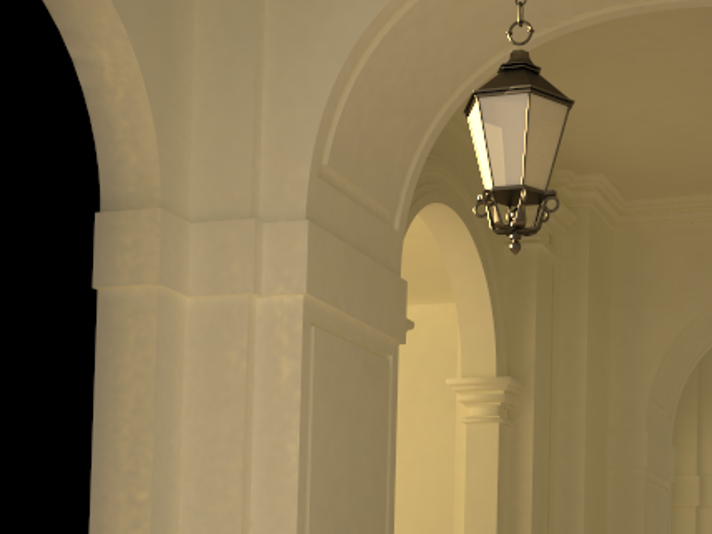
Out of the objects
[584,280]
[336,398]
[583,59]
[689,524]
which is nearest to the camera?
[336,398]

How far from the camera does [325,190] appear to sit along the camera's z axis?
8941mm

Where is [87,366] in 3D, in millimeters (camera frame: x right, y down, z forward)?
(-1508, 576, 8512)

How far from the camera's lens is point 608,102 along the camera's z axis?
1388 cm

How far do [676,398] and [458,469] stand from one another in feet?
12.1

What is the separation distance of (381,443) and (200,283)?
5.30 ft

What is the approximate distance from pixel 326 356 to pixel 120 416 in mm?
1250

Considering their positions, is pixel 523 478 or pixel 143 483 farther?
pixel 523 478

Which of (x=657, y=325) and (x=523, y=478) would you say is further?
(x=657, y=325)

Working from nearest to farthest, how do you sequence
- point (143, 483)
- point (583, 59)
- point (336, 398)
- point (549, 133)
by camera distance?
point (549, 133), point (143, 483), point (336, 398), point (583, 59)

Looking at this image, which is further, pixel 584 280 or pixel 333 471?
pixel 584 280

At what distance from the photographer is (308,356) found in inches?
338

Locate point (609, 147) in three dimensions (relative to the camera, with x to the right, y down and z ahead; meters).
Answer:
(2.56, -1.20, 15.05)

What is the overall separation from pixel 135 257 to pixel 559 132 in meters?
3.02

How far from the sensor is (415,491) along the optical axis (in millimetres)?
21980

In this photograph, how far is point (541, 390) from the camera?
1520cm

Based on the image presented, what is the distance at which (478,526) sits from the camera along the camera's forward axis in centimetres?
1450

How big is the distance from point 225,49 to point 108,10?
84 cm

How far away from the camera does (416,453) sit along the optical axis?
22.1 metres

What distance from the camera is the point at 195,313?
8.74 m

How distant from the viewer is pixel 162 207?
865 centimetres

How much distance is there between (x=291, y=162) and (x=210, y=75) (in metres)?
0.72

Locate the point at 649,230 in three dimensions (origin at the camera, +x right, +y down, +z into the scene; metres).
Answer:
(3.33, -0.43, 16.73)
